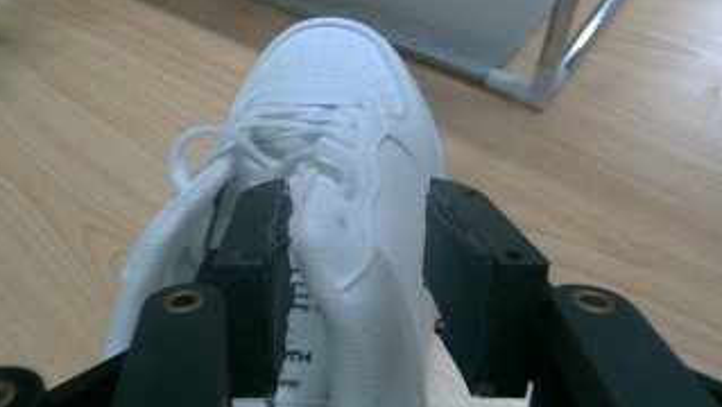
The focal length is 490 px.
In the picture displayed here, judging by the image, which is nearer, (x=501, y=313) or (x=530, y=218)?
(x=501, y=313)

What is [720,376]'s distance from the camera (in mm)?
194

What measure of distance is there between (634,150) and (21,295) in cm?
31.5

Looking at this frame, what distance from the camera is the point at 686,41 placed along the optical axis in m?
0.296

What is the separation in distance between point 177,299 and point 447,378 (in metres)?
0.154

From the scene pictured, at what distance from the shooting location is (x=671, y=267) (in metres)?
0.219

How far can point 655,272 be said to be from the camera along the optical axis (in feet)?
0.717

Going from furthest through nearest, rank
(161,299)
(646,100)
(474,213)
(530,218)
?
(646,100), (530,218), (474,213), (161,299)

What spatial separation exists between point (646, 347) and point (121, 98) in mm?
327

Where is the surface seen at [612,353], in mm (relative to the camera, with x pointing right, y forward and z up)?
(30, 63, -18)

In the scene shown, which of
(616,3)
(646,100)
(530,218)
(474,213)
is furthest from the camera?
(616,3)

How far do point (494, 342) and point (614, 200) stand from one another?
19.0 centimetres

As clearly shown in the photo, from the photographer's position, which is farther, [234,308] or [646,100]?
[646,100]

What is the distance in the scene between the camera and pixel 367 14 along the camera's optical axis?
33.1 centimetres

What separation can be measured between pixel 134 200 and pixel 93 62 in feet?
0.474

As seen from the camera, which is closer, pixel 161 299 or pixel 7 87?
pixel 161 299

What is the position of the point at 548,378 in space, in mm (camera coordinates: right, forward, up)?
(27, 74, -25)

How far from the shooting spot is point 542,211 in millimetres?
238

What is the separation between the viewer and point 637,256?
0.223 m

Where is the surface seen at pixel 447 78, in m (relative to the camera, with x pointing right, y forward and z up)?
(0.050, 0.294, 0.074)

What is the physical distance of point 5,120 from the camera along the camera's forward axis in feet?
1.012

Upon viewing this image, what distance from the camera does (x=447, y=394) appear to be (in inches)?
7.74

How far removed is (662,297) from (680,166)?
7.2cm
